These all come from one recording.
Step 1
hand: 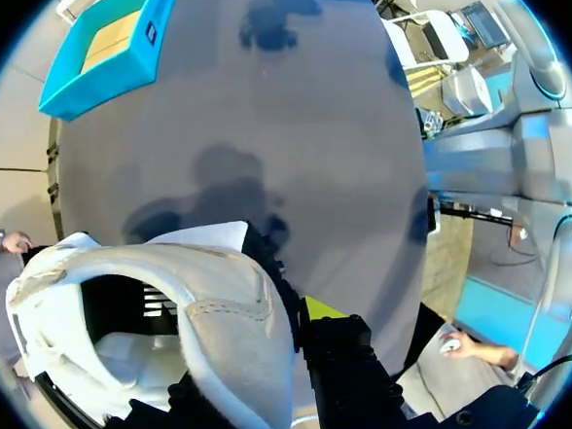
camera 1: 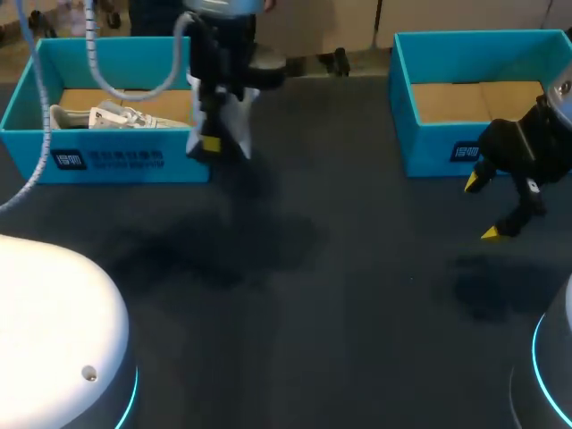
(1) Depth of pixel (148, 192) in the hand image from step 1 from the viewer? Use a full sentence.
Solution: The estimated depth of pixel (148, 192) in the hand image from step 1 from the camera is 33.9 cm.
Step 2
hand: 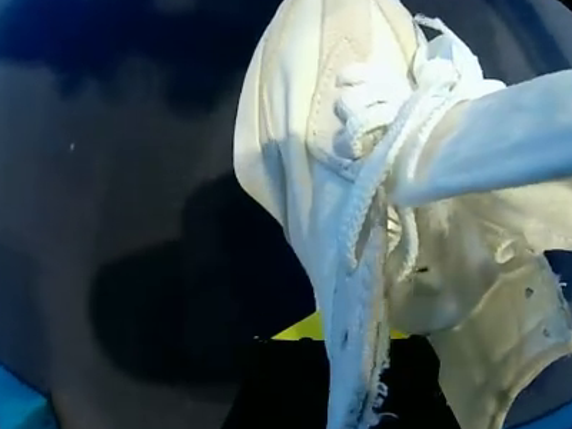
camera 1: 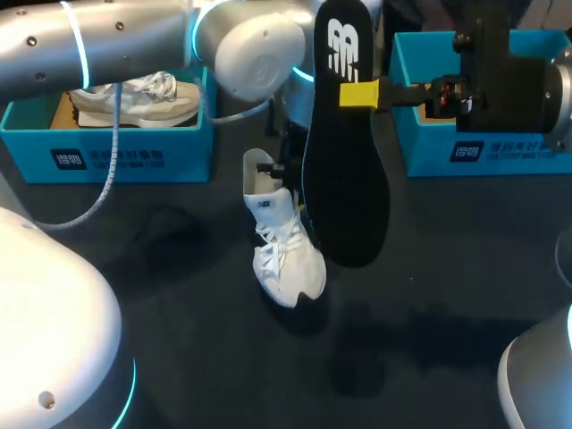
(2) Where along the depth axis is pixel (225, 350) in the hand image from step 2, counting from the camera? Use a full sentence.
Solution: Judging by eye, pixel (225, 350) in the hand image from step 2 is 20.7 cm from the camera.
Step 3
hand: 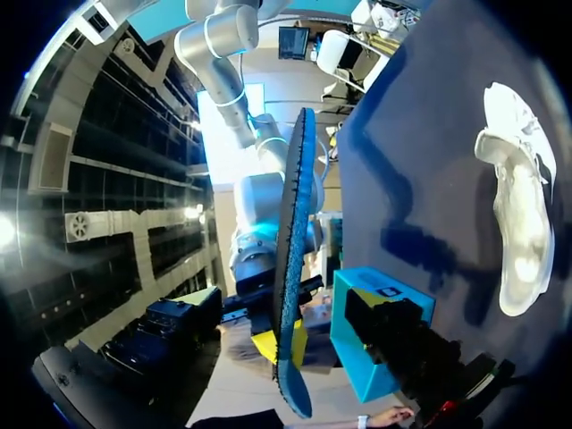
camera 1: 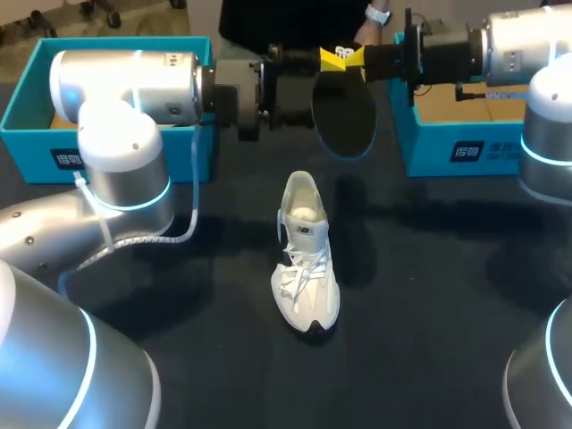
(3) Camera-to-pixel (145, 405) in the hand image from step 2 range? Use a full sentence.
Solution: From the lens, pixel (145, 405) in the hand image from step 2 is about 20.1 cm away.
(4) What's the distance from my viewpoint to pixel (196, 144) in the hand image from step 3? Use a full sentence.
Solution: Seen from the camera, pixel (196, 144) in the hand image from step 3 lies at a depth of 528.6 cm.
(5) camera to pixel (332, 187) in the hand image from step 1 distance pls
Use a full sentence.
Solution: From the lens, pixel (332, 187) in the hand image from step 1 is about 40.7 cm away.
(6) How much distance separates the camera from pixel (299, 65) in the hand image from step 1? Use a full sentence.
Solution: Along the camera's viewing axis, pixel (299, 65) in the hand image from step 1 is 36.8 cm out.
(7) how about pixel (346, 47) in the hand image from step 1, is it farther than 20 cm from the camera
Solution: yes
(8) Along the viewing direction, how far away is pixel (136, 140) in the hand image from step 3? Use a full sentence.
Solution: From the lens, pixel (136, 140) in the hand image from step 3 is about 302.7 cm away.
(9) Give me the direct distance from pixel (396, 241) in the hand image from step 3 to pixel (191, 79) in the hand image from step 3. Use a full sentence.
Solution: The distance from pixel (396, 241) in the hand image from step 3 to pixel (191, 79) in the hand image from step 3 is 623.8 cm.
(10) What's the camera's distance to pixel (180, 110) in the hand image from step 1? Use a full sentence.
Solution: From where the picture was taken, pixel (180, 110) in the hand image from step 1 is about 33.4 cm away.
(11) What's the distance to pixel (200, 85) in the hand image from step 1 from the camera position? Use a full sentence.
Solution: Looking through the camera, pixel (200, 85) in the hand image from step 1 is about 33.5 cm away.
